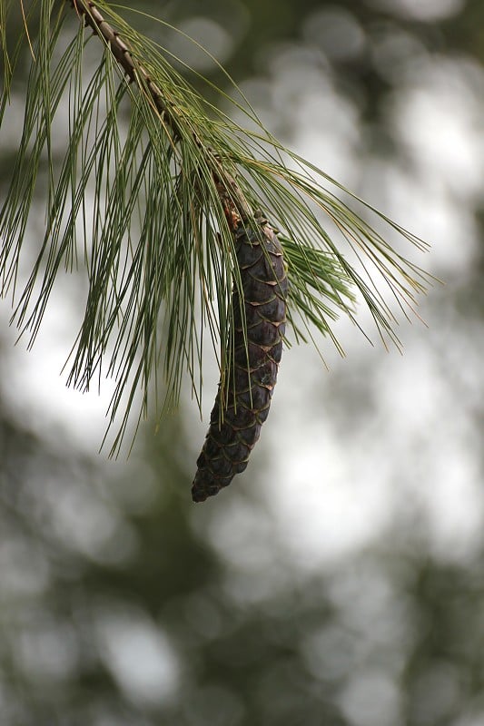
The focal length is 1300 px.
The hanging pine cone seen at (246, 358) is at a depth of 70.9 centimetres.
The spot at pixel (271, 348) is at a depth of 70.7 centimetres.
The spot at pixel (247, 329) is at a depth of 70.6 centimetres.
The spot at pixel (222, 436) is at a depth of 70.4 centimetres.
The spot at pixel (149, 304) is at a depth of 74.5 centimetres.
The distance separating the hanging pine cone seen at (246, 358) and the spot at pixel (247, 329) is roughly 1.6 centimetres.
